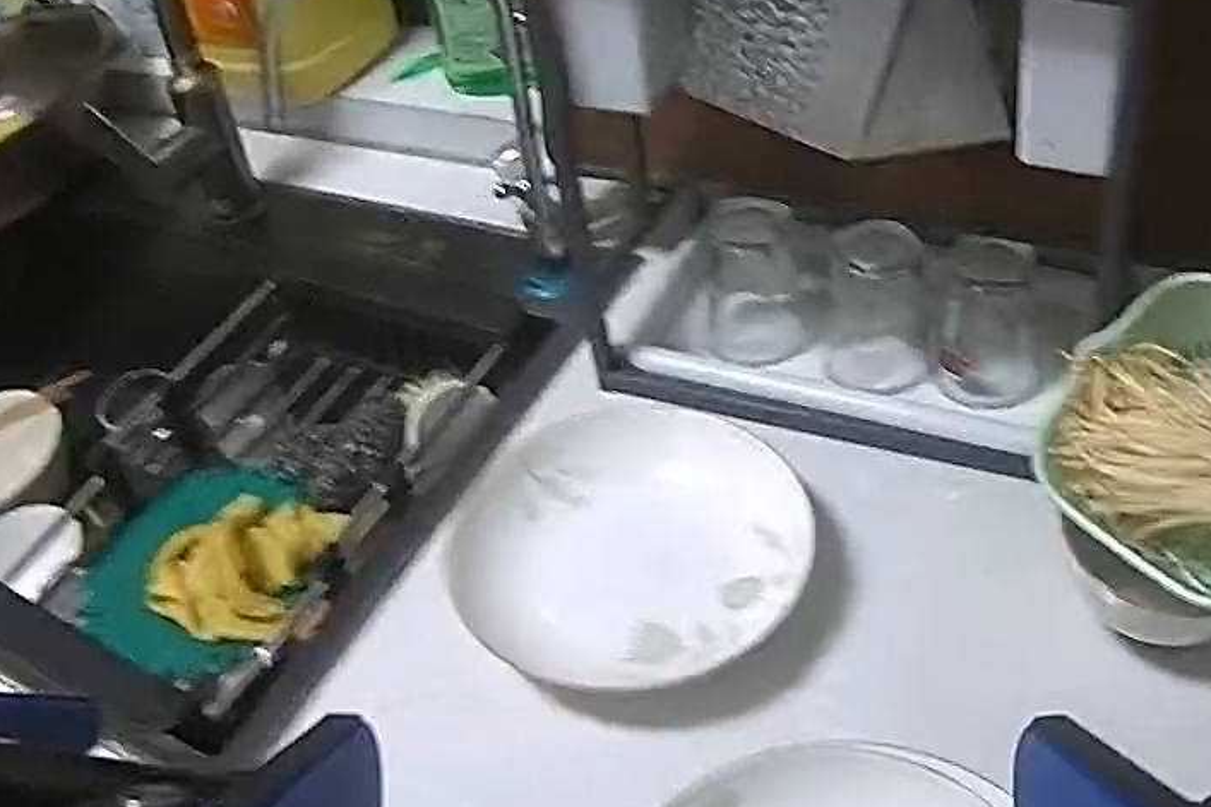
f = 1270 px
The camera depth at the plate seen at (636, 543) is 0.666 metres.
The plate seen at (636, 543) measures 0.181 metres across.
Measured from the camera, the white bowl seen at (16, 460) is 0.981 metres away.
